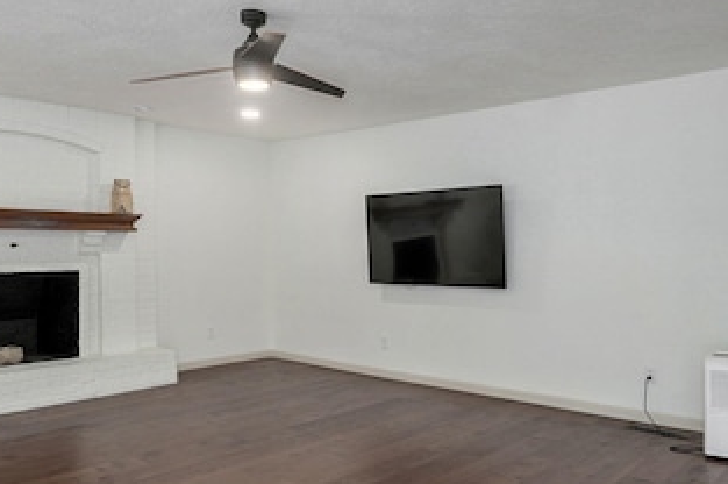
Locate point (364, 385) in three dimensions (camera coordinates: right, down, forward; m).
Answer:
(0.00, 1.41, 6.38)

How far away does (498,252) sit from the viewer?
5.68 m

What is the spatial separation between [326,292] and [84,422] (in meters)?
3.02

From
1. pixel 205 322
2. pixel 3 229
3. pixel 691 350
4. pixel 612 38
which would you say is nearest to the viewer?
pixel 612 38

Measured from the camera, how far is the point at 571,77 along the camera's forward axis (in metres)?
4.91

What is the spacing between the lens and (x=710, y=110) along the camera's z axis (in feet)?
15.3

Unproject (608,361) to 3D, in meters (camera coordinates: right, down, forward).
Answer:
(1.95, 0.96, 5.15)

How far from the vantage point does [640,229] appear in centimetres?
501

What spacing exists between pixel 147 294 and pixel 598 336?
14.3ft

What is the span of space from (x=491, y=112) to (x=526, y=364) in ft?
7.41

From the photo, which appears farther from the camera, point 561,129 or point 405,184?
point 405,184

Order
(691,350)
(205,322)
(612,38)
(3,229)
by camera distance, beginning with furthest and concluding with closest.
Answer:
(205,322) > (3,229) > (691,350) > (612,38)

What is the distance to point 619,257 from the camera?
5.11 m

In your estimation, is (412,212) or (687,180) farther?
(412,212)

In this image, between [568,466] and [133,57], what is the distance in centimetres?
382

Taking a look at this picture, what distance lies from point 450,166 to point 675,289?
91.6 inches

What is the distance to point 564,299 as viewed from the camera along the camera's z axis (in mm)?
5416

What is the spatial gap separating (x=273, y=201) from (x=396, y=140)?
2.01 meters

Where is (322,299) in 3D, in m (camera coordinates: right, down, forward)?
(-0.47, 0.66, 7.43)

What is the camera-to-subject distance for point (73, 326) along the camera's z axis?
6.18 metres

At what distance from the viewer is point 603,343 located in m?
5.18

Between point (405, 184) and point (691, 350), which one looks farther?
point (405, 184)

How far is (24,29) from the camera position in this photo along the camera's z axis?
3.85 m
